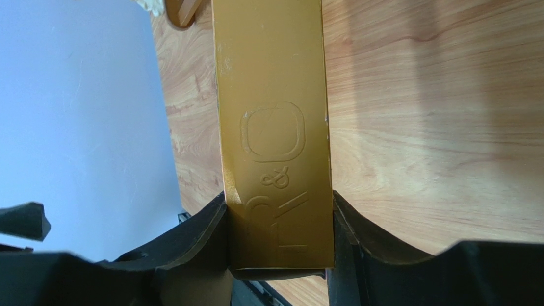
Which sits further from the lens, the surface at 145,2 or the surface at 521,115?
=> The surface at 145,2
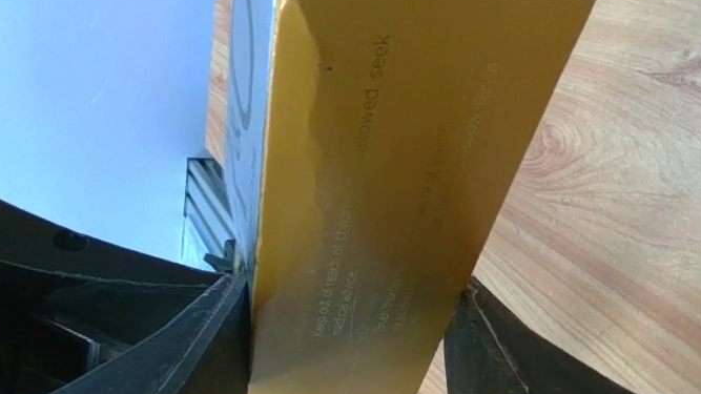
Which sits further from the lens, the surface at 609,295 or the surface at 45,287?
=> The surface at 609,295
